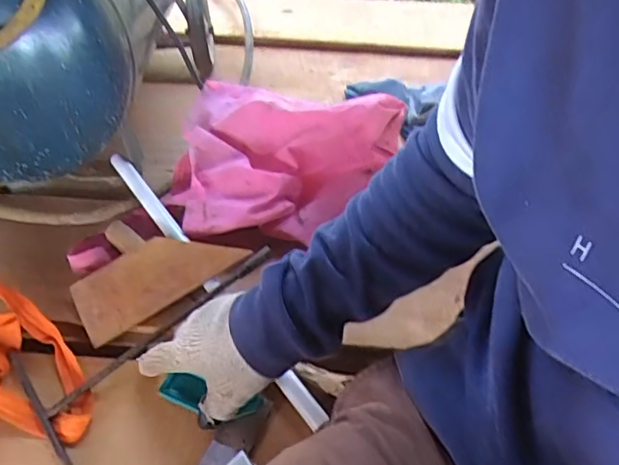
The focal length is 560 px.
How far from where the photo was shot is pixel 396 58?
1.11 meters

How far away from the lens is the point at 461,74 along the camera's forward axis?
36.1 centimetres

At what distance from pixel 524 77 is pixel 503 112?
2.0 centimetres

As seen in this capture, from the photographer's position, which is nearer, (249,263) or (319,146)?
(249,263)

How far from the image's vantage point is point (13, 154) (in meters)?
0.62

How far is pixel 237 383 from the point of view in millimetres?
480

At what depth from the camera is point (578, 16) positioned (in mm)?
216

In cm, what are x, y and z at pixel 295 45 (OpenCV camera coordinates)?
(-2.9, -38.9, 115.7)

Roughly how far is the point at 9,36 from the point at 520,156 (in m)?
0.49

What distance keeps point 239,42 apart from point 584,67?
1028mm

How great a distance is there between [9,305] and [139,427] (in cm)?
20.3

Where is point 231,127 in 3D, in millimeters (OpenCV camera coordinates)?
(-103, -140, 736)

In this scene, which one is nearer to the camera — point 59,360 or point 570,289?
point 570,289

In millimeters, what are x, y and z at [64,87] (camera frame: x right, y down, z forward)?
(-264, -155, 591)

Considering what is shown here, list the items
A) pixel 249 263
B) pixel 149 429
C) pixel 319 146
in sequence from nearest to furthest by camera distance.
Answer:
pixel 149 429 < pixel 249 263 < pixel 319 146

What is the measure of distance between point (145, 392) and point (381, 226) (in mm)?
305

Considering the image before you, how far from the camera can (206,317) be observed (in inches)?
20.29

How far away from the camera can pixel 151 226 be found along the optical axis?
689 mm

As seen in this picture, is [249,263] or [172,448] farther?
[249,263]

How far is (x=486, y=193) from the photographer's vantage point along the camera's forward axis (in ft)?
0.94

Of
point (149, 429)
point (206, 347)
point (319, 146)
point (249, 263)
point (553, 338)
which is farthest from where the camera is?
point (319, 146)

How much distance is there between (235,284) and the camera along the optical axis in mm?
612

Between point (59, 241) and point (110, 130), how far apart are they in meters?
0.17
